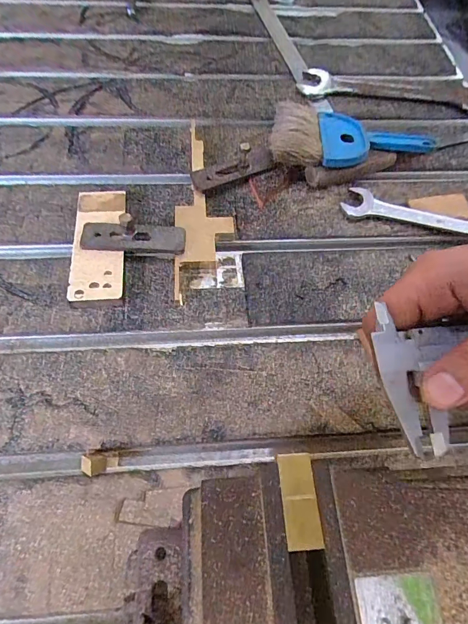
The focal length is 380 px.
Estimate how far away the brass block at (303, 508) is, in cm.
17.9
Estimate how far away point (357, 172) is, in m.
0.42
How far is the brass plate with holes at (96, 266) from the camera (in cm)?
36.4
